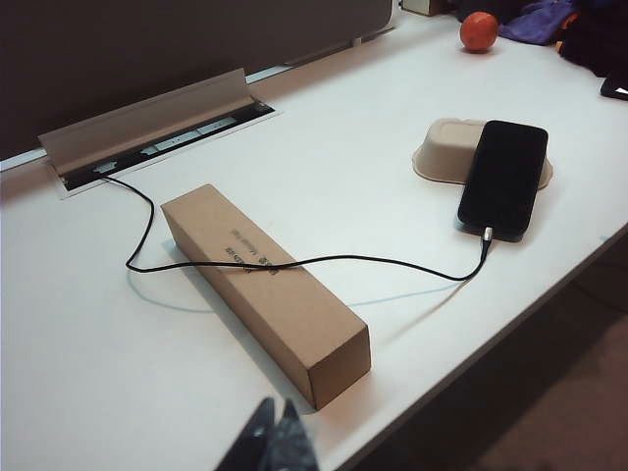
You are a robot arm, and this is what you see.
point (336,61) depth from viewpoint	98.7 cm
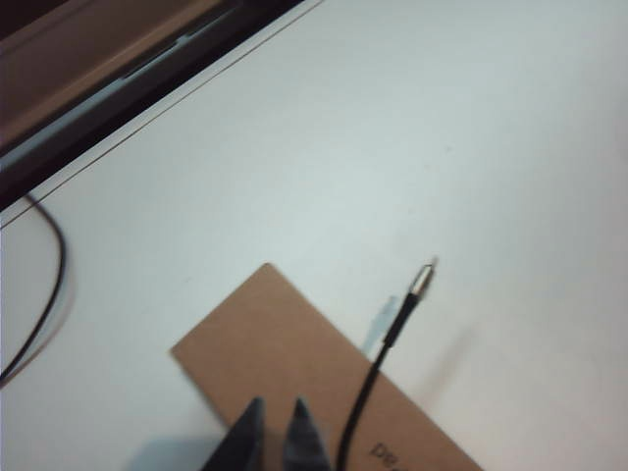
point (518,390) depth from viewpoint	25.7 cm
